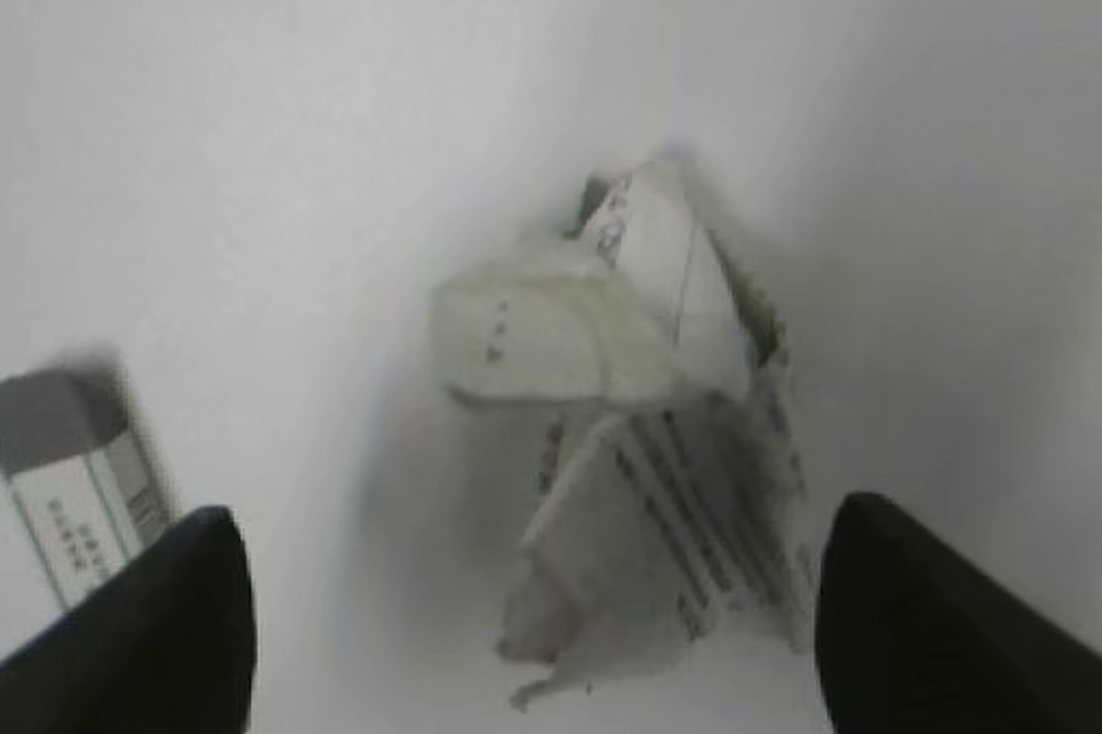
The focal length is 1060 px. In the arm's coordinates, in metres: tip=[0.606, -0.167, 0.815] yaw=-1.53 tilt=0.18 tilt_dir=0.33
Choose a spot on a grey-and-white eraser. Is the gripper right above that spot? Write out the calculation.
Grey-and-white eraser: pixel (57, 434)
Where the gripper would land: (542, 544)
Offset right in the picture ~ -0.068 m
Offset up in the picture ~ 0.008 m
Picture right, in the arm's axes = (cos(yaw), sin(yaw)) = (cos(-1.53), sin(-1.53)) = (0.041, -0.999)
Picture up, in the arm's axes = (-sin(yaw), cos(yaw)) = (0.999, 0.041)
Move = offset right * picture right + offset up * picture up = -0.068 * (0.041, -0.999) + 0.008 * (0.999, 0.041) = (0.005, 0.068) m
New position = tip + move = (0.606, -0.167) + (0.005, 0.068) = (0.611, -0.099) m
Distance to move = sqrt(0.005**2 + 0.068**2) = 0.068 m
Lined up (within 0.02 m)? 0.068 >= 0.02, so no
